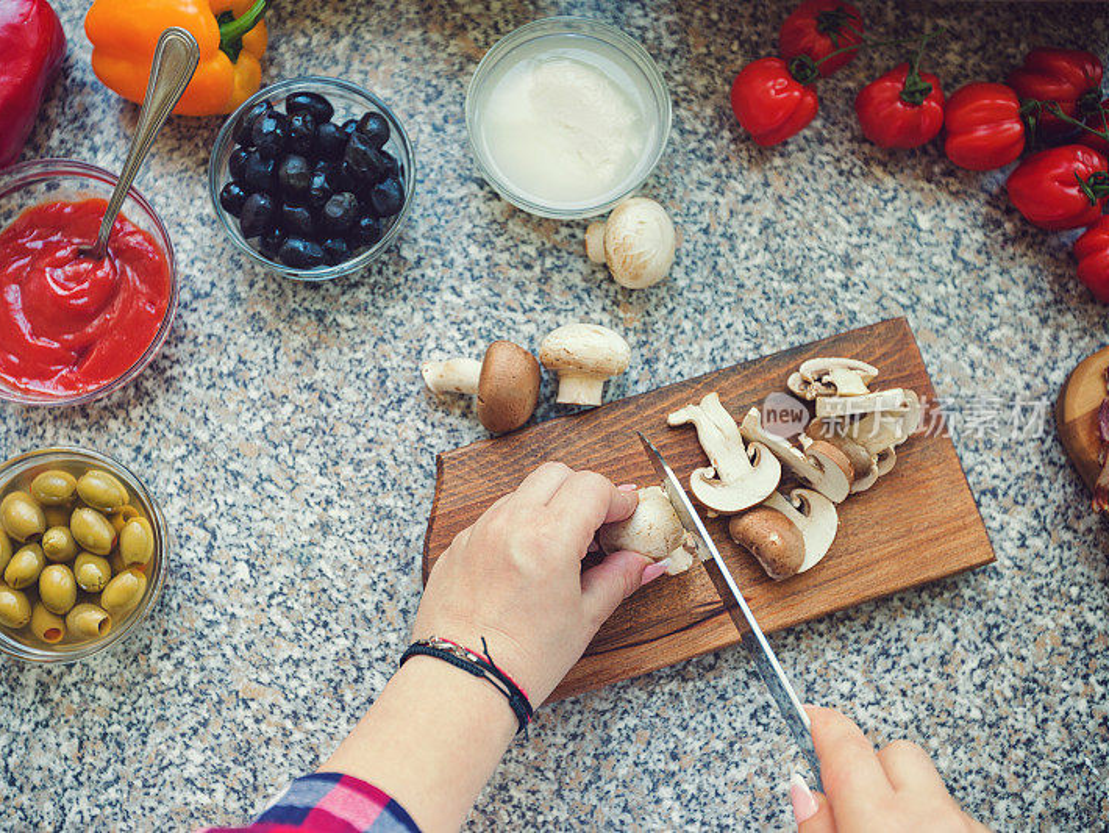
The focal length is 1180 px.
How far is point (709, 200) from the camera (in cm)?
66.2
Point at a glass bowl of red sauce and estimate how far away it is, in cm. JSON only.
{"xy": [47, 285], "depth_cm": 60.8}
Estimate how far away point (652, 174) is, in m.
0.66
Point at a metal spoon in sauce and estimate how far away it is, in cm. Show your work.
Position in the image: (150, 117)
Edge pixels: (94, 258), (185, 30)
Apparent size = √((185 − 94)² + (258 − 30)²) = 245 px
Real size ≈ 12.4 cm
Distance = focal length × real size / apparent size = 1180 × 12.4 / 245 = 59.7 cm
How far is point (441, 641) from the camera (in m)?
0.53
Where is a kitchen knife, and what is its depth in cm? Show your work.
Position in the image: (739, 610)
Edge pixels: (639, 432), (820, 788)
Apparent size = √((820 − 639)² + (788 − 432)²) = 399 px
Real size ≈ 19.1 cm
Distance = focal length × real size / apparent size = 1180 × 19.1 / 399 = 56.5 cm
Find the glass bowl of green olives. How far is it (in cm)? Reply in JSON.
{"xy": [57, 555], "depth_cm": 57.9}
